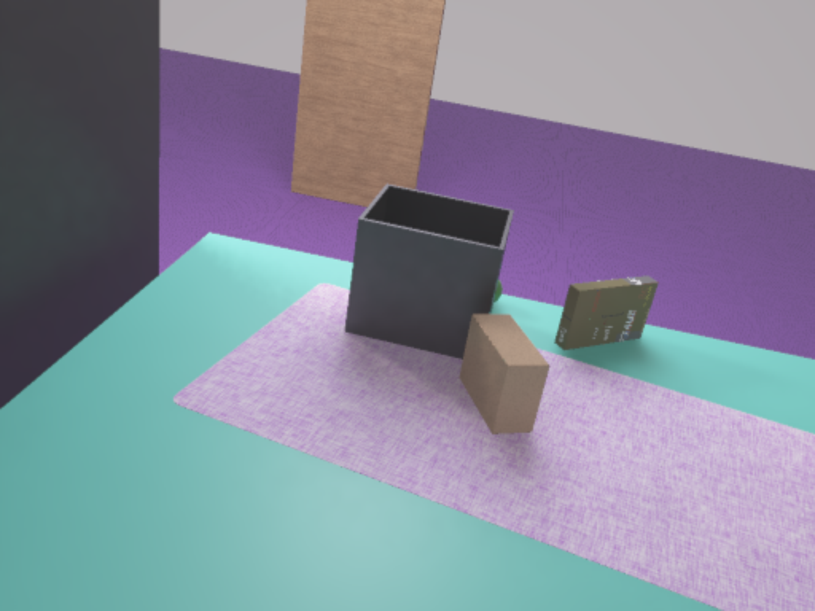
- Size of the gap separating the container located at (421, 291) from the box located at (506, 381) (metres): 0.029
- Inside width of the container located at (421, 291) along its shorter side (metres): 0.126
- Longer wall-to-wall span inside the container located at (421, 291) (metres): 0.150
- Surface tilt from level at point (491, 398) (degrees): 90
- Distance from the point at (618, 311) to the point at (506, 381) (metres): 0.280
